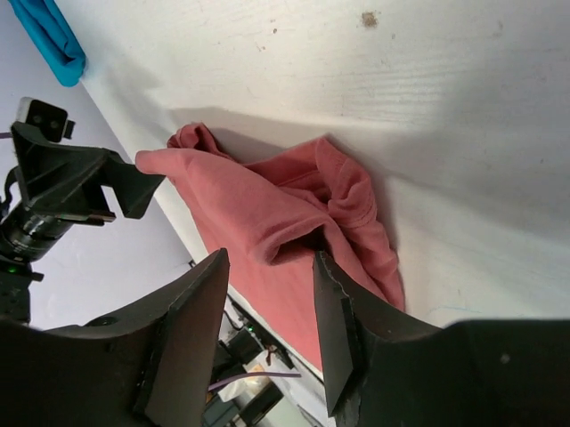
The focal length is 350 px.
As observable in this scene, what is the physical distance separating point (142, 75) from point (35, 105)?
0.138 meters

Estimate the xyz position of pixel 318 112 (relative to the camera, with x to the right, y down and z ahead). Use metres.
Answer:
(0.016, -0.052, 0.172)

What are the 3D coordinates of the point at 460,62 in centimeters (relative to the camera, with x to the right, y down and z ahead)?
(5.4, -4.8, 10.5)

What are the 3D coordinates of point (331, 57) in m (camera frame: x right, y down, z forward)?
(0.019, -0.067, 0.144)

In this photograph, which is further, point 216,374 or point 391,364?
point 216,374

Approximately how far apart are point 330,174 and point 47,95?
71.9 centimetres

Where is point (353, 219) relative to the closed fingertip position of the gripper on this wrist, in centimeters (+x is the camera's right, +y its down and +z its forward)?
(4.0, -1.6, 2.3)

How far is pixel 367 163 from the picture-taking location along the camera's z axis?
166mm

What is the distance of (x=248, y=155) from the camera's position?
26.7 cm

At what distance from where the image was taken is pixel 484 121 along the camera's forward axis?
0.110 meters

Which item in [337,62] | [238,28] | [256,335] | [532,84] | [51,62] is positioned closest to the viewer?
[532,84]

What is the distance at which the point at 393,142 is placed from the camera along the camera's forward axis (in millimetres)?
145

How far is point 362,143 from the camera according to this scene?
6.31 inches

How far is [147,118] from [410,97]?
390 mm

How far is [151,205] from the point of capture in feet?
2.790

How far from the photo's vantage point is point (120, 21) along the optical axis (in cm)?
30.9

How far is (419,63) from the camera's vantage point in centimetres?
11.6

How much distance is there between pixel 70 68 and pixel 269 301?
48.2 cm

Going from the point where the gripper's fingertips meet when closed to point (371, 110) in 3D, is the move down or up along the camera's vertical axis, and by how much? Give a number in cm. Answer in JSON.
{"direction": "up", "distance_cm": 6.2}

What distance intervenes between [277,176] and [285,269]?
0.221ft

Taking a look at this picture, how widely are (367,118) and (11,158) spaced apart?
2.501 ft

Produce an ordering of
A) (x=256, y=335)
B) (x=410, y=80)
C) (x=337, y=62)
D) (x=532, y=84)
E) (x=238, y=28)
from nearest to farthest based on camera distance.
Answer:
(x=532, y=84)
(x=410, y=80)
(x=337, y=62)
(x=238, y=28)
(x=256, y=335)

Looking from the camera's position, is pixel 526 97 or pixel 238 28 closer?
pixel 526 97

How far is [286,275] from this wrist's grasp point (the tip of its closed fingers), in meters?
0.105

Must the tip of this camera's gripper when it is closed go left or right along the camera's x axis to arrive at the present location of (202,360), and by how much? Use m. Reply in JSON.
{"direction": "left", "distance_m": 0.018}

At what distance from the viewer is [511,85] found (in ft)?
0.323

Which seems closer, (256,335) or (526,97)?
(526,97)
